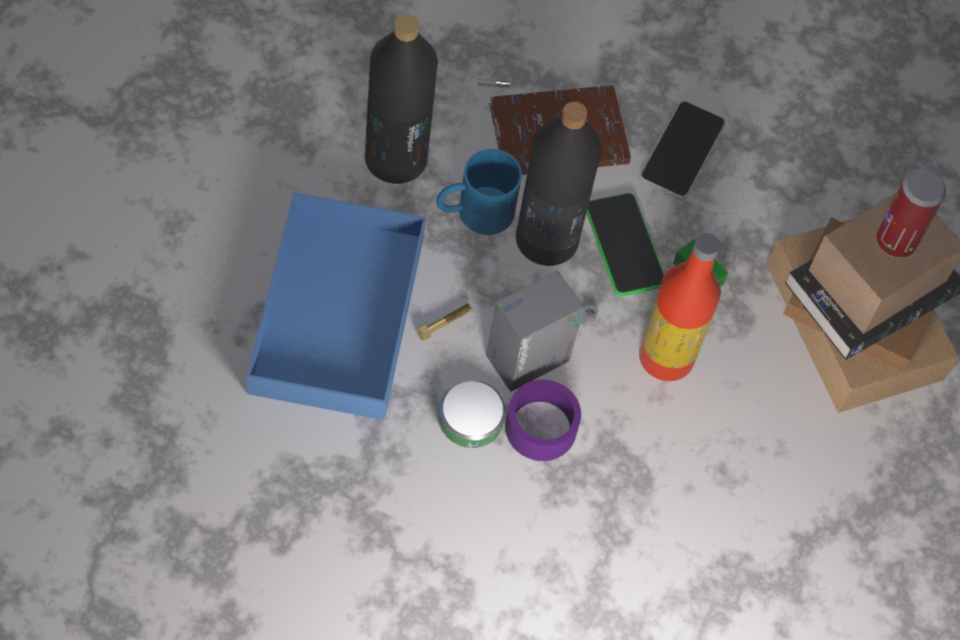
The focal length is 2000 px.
distant one of the spot at pixel (832,203), the can at (911,213): the spot at pixel (832,203)
camera-to-bottle at (400,103) distance: 2.59 metres
lens-to-box at (534,330) distance: 2.50 metres
viewer distance to the spot at pixel (479,154): 2.69 metres
estimated 3D distance, the can at (911,213) to the box at (534,330): 0.48 metres
sensor-to-spot at pixel (289,411) distance: 2.59 metres
the spot at pixel (494,233) observed depth: 2.74 metres
